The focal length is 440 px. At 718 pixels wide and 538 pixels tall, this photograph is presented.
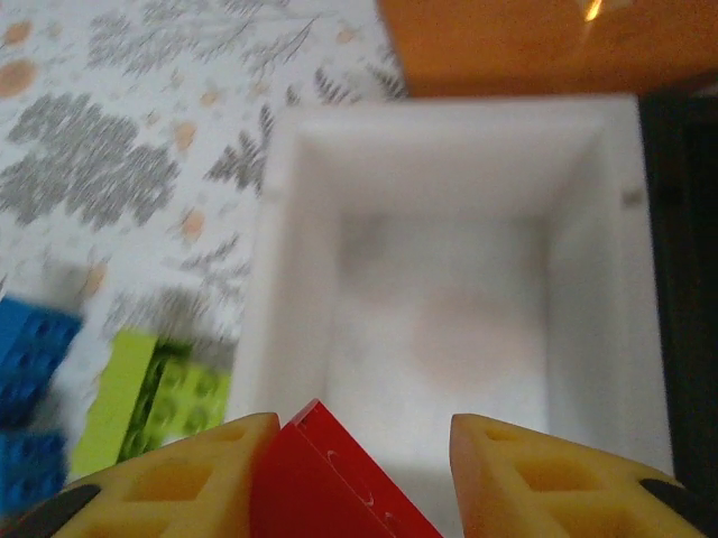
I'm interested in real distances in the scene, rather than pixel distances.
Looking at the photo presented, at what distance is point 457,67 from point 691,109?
4.54 inches

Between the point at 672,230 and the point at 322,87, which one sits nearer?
the point at 672,230

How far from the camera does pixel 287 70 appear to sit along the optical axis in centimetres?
25.8

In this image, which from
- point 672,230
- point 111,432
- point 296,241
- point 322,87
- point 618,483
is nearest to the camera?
point 618,483

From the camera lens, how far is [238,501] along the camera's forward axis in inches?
2.51

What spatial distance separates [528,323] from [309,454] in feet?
0.485

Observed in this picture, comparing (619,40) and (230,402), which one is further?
(619,40)

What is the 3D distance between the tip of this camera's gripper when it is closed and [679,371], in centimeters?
8.6

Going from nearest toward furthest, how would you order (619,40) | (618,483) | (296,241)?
1. (618,483)
2. (296,241)
3. (619,40)

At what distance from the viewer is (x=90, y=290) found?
0.781 ft

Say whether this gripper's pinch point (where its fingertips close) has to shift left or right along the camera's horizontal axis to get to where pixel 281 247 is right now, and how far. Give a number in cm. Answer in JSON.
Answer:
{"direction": "left", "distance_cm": 2.8}

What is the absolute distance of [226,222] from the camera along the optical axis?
23.7cm

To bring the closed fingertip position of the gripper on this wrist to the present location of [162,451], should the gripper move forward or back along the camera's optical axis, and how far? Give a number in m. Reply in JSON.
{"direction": "back", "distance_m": 0.020}

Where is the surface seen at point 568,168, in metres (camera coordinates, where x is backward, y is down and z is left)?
(-0.157, -0.036, -0.074)

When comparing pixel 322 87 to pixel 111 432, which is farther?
pixel 322 87

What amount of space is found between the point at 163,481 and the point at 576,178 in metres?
0.158

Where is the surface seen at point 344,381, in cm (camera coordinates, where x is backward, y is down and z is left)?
(-20.3, 5.2, 0.8)

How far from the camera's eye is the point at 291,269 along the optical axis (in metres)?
0.149

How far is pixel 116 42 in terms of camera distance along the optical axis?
0.285 metres

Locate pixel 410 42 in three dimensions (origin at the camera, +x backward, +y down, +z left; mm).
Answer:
(-229, -119, -25)

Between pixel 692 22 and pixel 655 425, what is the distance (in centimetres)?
20.0

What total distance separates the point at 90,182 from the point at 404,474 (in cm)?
23.8

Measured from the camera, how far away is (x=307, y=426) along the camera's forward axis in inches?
3.13

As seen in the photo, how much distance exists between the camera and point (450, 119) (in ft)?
0.475

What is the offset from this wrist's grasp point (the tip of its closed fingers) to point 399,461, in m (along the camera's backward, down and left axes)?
(-0.097, 0.048, -0.015)

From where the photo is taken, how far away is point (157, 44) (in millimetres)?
279

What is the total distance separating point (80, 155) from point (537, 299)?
0.897 ft
